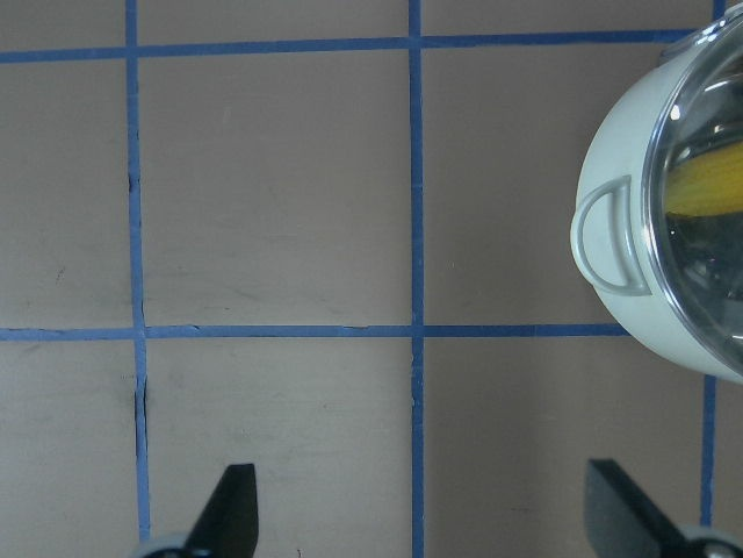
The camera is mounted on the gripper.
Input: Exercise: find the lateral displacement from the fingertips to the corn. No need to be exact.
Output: 20 centimetres right.
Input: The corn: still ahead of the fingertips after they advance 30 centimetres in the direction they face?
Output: No.
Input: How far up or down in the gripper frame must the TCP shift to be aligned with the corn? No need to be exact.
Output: 10 centimetres up.
